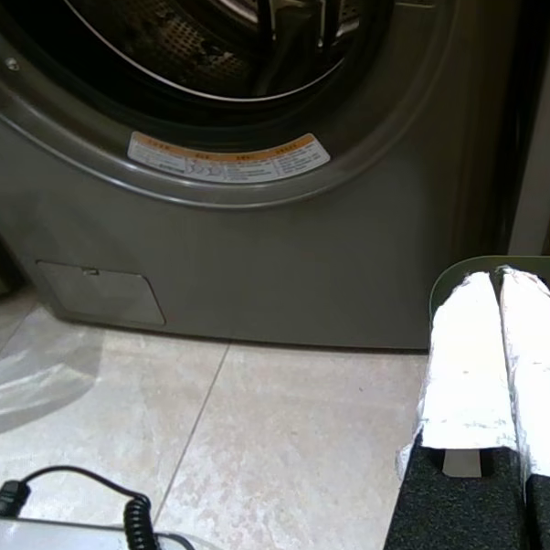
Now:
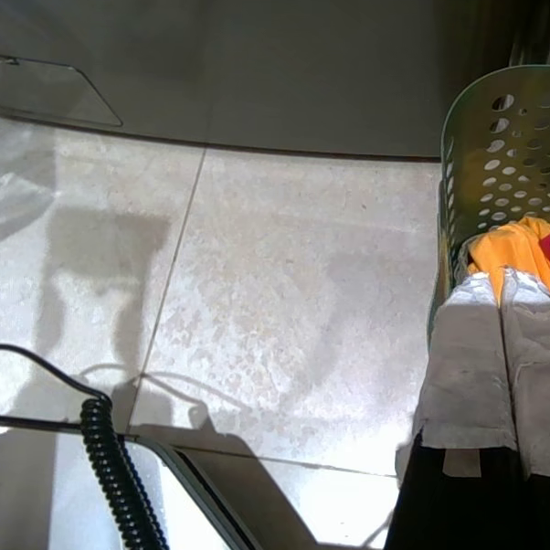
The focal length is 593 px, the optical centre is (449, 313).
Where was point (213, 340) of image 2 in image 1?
[220, 501]
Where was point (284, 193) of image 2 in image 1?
[293, 378]
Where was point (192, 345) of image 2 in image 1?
[200, 506]
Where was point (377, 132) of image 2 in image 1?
[374, 326]
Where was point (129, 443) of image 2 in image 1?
[162, 539]
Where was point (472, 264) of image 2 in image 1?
hidden
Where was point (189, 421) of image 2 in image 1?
out of view
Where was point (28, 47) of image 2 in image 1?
[111, 260]
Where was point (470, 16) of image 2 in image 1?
[447, 233]
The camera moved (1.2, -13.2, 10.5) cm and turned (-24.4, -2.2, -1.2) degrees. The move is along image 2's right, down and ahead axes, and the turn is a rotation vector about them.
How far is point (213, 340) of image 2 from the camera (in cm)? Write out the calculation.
Match in image 1: (220, 501)
Lens distortion: small
Without the rotation = (220, 501) rotated by (24.4, 2.2, 1.2) degrees = (253, 237)
Disparity in y = 237 - 340 = -103 px
Pixels from centre = 237 - 313 = -76 px
Depth = (focal length * move down - pixels from centre * move ahead) / disparity = (593 * (-13.2) - (-76) * 10.5) / (-103) = (-7827.6 - (-798)) / (-103) = -7029.6 / (-103) = 68.2 cm
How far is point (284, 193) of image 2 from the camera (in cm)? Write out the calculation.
Match in image 1: (293, 378)
Lens distortion: small
Without the rotation = (293, 378) rotated by (24.4, 2.2, 1.2) degrees = (312, 116)
Disparity in y = 116 - 193 = -77 px
Pixels from centre = 116 - 313 = -197 px
Depth = (focal length * move down - pixels from centre * move ahead) / disparity = (593 * (-13.2) - (-197) * 10.5) / (-77) = (-7827.6 - (-2068.5)) / (-77) = -5759.1 / (-77) = 74.8 cm
